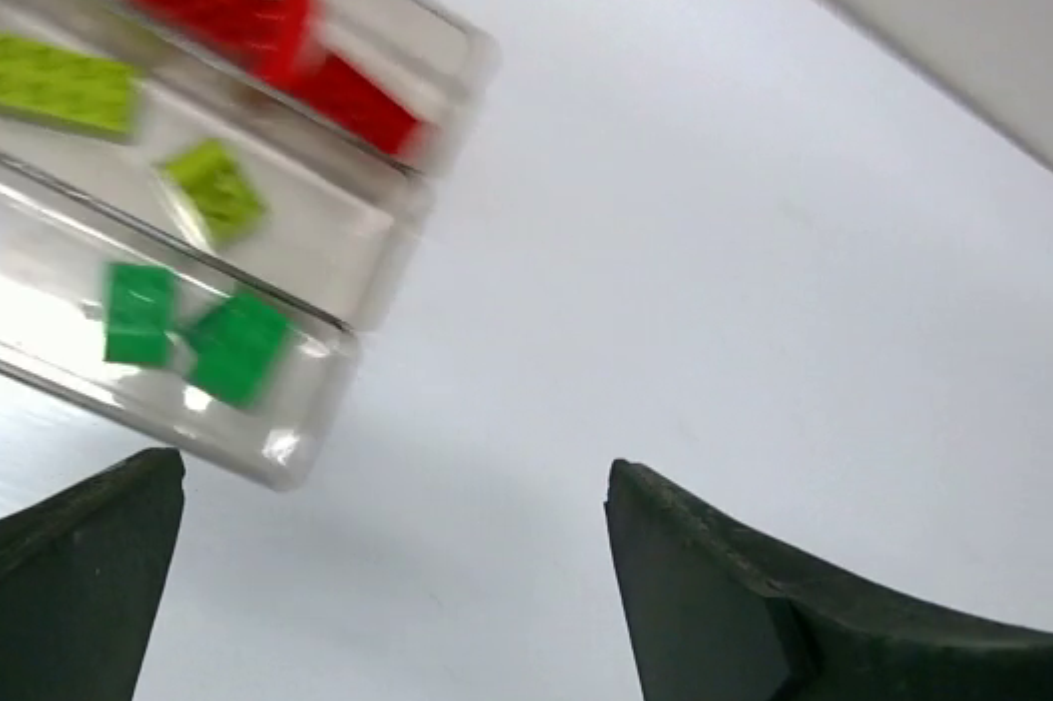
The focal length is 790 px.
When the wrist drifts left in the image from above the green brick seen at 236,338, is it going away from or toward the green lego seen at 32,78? Toward
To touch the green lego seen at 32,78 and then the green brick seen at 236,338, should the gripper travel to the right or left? Right
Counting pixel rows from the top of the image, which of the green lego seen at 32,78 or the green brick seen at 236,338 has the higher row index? The green brick
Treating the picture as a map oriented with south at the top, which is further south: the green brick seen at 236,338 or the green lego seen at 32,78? The green lego
